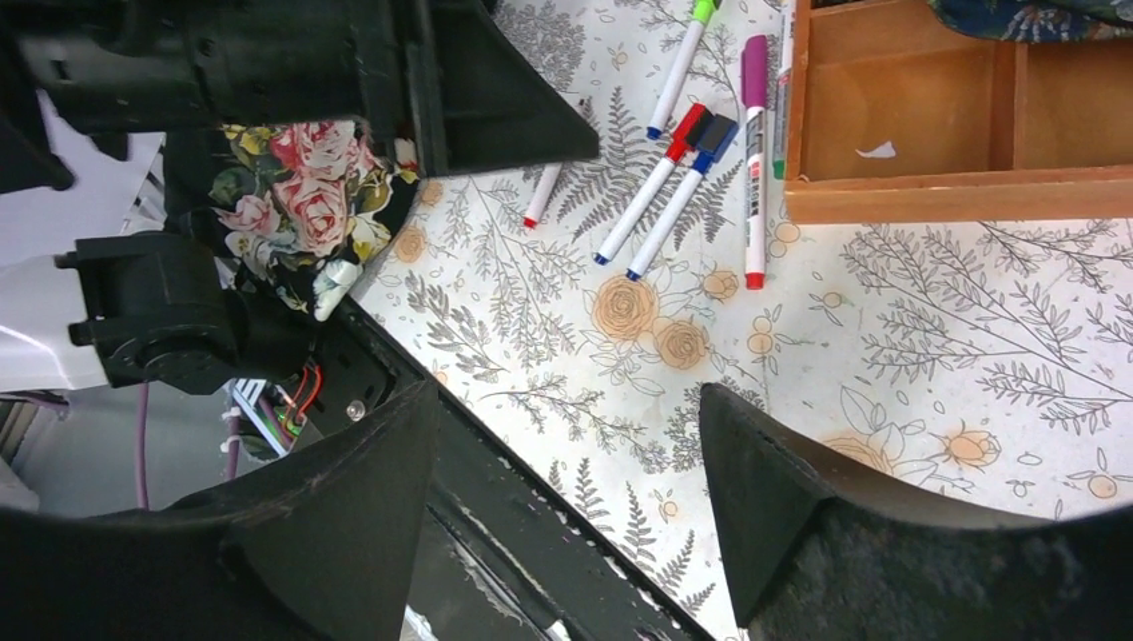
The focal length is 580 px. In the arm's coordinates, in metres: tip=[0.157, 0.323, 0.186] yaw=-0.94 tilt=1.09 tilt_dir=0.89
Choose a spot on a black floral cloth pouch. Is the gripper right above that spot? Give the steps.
Black floral cloth pouch: pixel (285, 194)
Spot straight below the gripper: (721, 406)
Gap right in the image ~ -0.304 m
Gap up in the image ~ 0.155 m
Image right, in the arm's axes = (cos(yaw), sin(yaw)) = (cos(-0.94), sin(-0.94)) = (0.590, -0.808)
Image up, in the arm's axes = (-sin(yaw), cos(yaw)) = (0.808, 0.590)
Move = gap right * image right + gap up * image up = -0.304 * (0.590, -0.808) + 0.155 * (0.808, 0.590) = (-0.054, 0.337) m
Target = tip + move = (0.157, 0.323) + (-0.054, 0.337) = (0.103, 0.660) m
Distance to move = sqrt((-0.054)**2 + 0.337**2) = 0.341 m
Lined up (within 0.02 m)? 0.341 >= 0.02, so no
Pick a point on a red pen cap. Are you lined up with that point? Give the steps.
Red pen cap: pixel (682, 146)
Spot straight below the gripper: (721, 406)
Gap right in the image ~ -0.014 m
Gap up in the image ~ 0.147 m
Image right, in the arm's axes = (cos(yaw), sin(yaw)) = (cos(-0.94), sin(-0.94)) = (0.590, -0.808)
Image up, in the arm's axes = (-sin(yaw), cos(yaw)) = (0.808, 0.590)
Move = gap right * image right + gap up * image up = -0.014 * (0.590, -0.808) + 0.147 * (0.808, 0.590) = (0.111, 0.098) m
Target = tip + move = (0.157, 0.323) + (0.111, 0.098) = (0.268, 0.421) m
Distance to move = sqrt(0.111**2 + 0.098**2) = 0.148 m
Lined up (within 0.02 m)? 0.148 >= 0.02, so no
